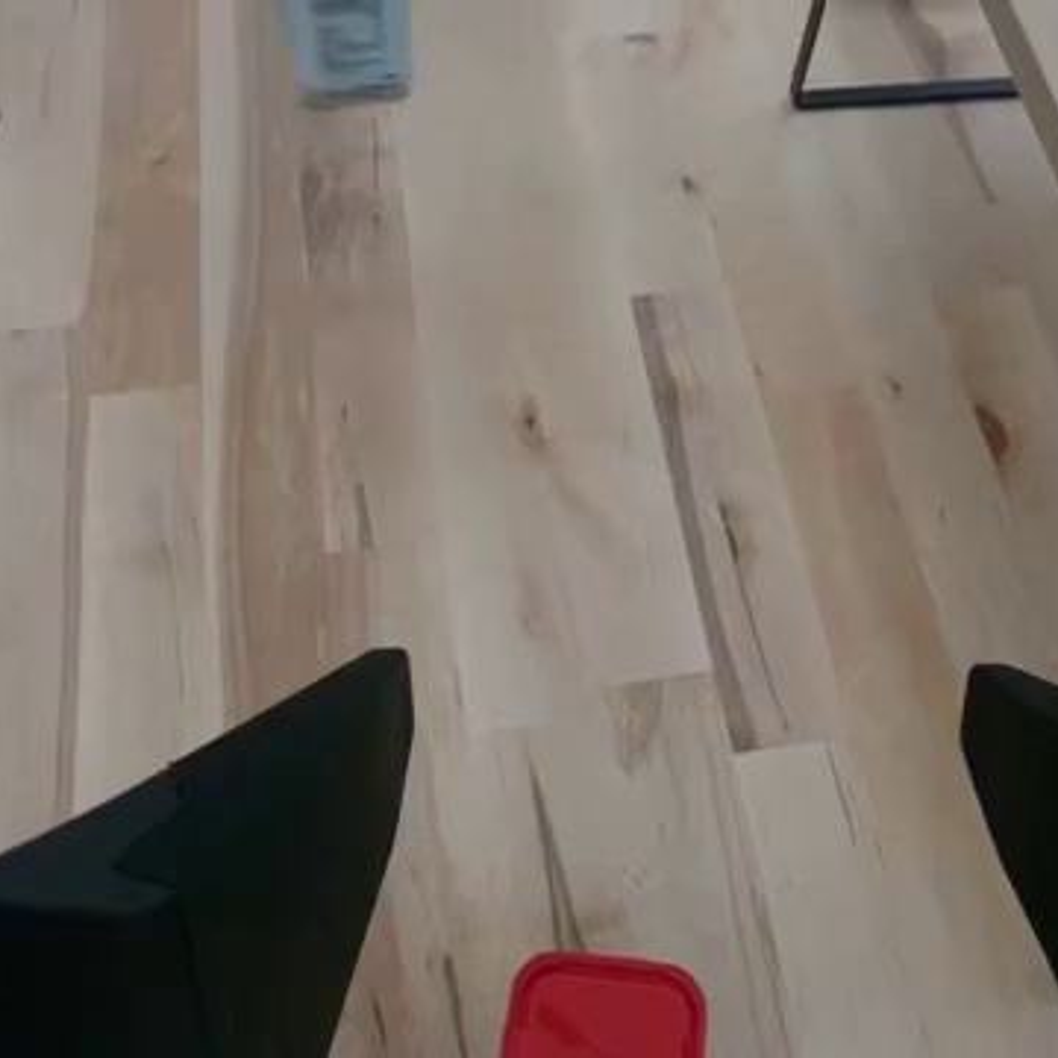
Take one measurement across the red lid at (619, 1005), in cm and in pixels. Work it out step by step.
Actual size ≈ 4.6 cm
Edge pixels: (509, 1005), (703, 1005)
Size in the image = 703 − 509 = 194 px
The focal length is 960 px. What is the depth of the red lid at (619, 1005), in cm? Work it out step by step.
Distance = focal length × actual size ÷ size in the image = 960 × 4.6 ÷ 194 = 22.8 cm
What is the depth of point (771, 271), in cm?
41.8
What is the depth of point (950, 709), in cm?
34.4
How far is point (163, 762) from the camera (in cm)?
32.3
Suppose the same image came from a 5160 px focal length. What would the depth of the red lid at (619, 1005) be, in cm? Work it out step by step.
Distance = focal length × actual size ÷ size in the image = 5160 × 4.6 ÷ 194 = 122.4 cm
